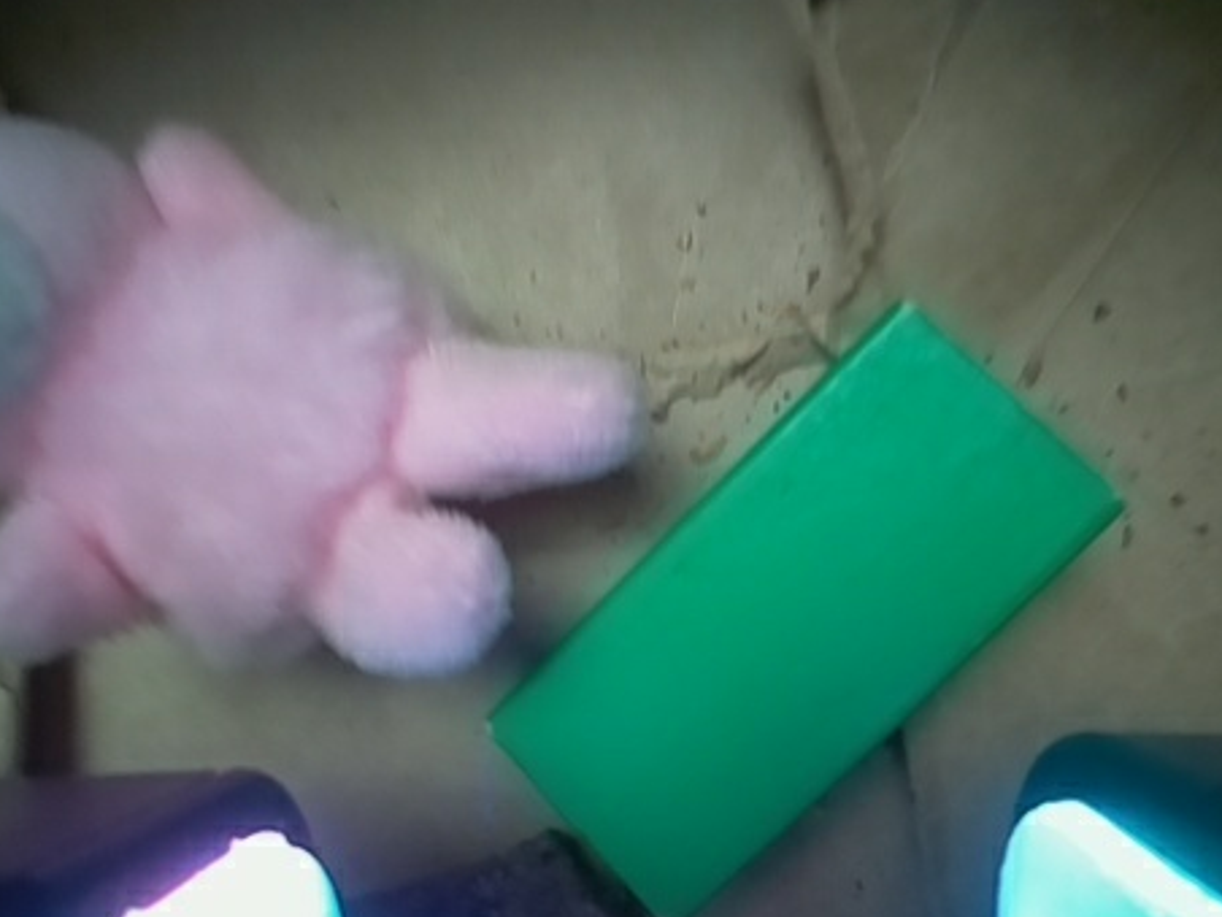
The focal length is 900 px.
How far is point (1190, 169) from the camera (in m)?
0.100
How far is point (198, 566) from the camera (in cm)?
7.6
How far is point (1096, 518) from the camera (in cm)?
8.0
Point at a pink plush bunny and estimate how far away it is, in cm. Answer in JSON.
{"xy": [209, 407], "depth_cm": 7.5}
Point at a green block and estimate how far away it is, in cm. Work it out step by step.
Pixel: (904, 512)
Opposite edges: (581, 835), (1015, 401)
Span in the image = √((1015 − 581)² + (835 − 401)²) = 614 px
Real span ≈ 6.0 cm
Depth = focal length × real span ÷ span in the image = 900 × 6.0 ÷ 614 = 8.8 cm
